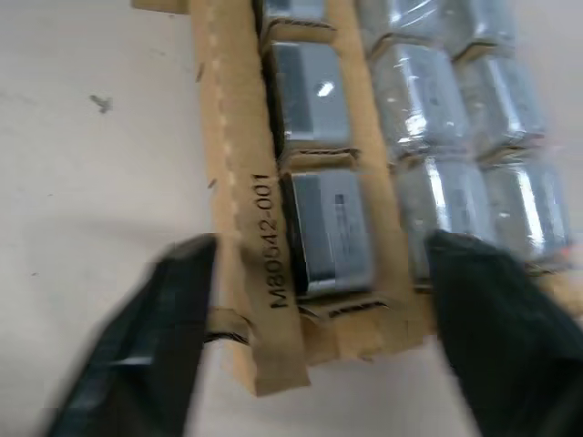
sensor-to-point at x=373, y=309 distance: 5 in
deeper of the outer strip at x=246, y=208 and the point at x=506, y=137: the point at x=506, y=137
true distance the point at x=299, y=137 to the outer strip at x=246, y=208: 1 in
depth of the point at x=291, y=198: 4 in
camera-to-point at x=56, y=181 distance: 5 in
